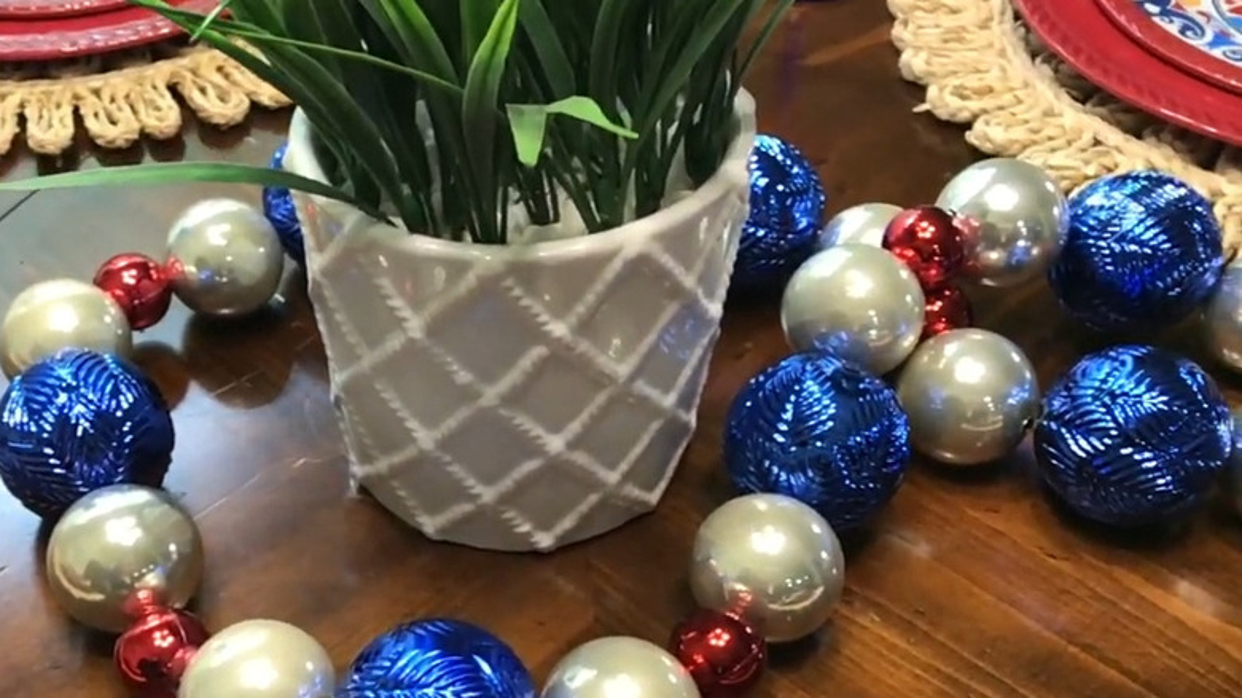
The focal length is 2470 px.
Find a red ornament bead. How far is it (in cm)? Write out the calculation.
Pixel: (927, 244)
Endpoints: (897, 214), (956, 273)
Apparent span = sqrt((956 - 897)^2 + (273 - 214)^2) = 83 px
Actual span: about 2.8 cm
Depth = focal length * actual span / apparent span = 2470 * 2.8 / 83 = 83.3 cm
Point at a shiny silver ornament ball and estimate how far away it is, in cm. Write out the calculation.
Pixel: (768, 564)
Endpoints: (699, 531), (838, 599)
Apparent span = sqrt((838 - 699)^2 + (599 - 531)^2) = 155 px
Actual span: about 4.5 cm
Depth = focal length * actual span / apparent span = 2470 * 4.5 / 155 = 71.7 cm
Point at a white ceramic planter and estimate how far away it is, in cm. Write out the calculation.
Pixel: (521, 359)
Endpoints: (333, 391), (718, 327)
Apparent span = sqrt((718 - 333)^2 + (391 - 327)^2) = 390 px
Actual span: about 11.6 cm
Depth = focal length * actual span / apparent span = 2470 * 11.6 / 390 = 73.5 cm
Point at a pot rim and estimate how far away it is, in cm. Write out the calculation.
Pixel: (535, 249)
Endpoints: (296, 195), (745, 188)
Apparent span = sqrt((745 - 296)^2 + (195 - 188)^2) = 449 px
Actual span: about 13.2 cm
Depth = focal length * actual span / apparent span = 2470 * 13.2 / 449 = 72.6 cm
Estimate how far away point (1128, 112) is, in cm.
92.7
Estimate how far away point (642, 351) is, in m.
0.738
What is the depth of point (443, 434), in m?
0.738
